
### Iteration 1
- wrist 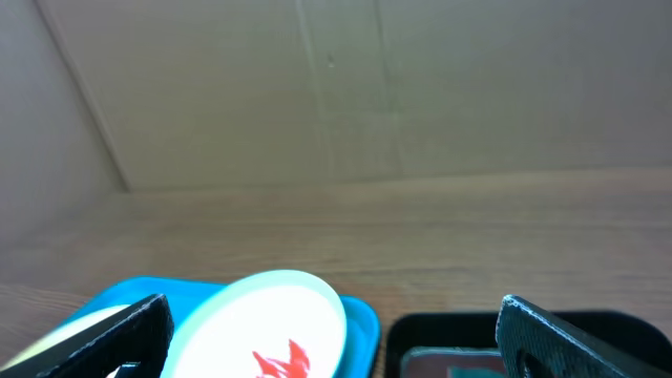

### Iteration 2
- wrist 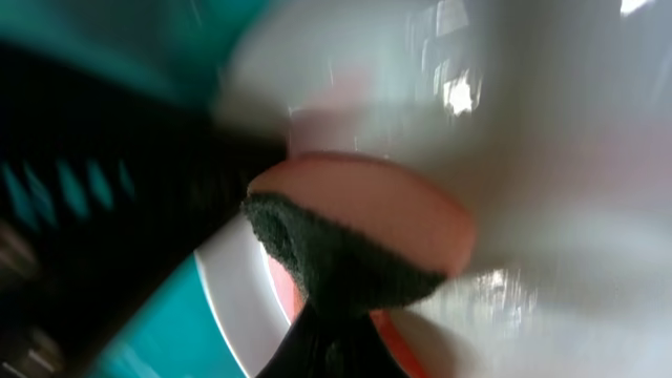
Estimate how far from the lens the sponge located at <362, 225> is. ~3.1 inches.
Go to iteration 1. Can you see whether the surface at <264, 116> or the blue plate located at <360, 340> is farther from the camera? The surface at <264, 116>.
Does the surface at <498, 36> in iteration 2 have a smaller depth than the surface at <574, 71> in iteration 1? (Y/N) Y.
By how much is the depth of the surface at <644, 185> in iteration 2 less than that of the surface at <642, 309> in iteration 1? 8.8 inches.
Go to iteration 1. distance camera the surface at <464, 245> ~16.8 inches.
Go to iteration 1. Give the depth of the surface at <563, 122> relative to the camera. ~20.4 inches.
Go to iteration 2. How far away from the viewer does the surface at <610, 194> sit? ~2.7 inches.
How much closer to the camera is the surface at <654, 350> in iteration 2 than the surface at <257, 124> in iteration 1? 25.6 inches.
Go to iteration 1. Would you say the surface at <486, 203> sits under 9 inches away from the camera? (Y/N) N.
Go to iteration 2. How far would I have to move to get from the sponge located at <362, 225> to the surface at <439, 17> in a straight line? ~1.8 inches.
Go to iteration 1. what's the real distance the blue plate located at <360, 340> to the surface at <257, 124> ~20.8 inches.
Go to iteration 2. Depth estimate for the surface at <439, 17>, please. ~2.7 inches.
